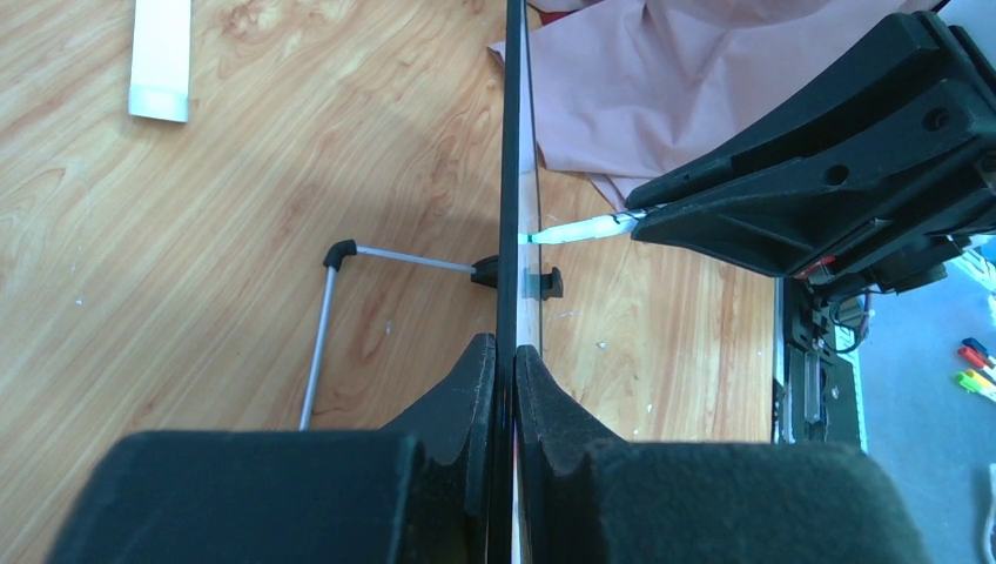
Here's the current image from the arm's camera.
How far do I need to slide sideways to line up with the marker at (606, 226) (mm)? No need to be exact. right by 45
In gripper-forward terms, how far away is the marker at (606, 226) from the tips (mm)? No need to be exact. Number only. 90
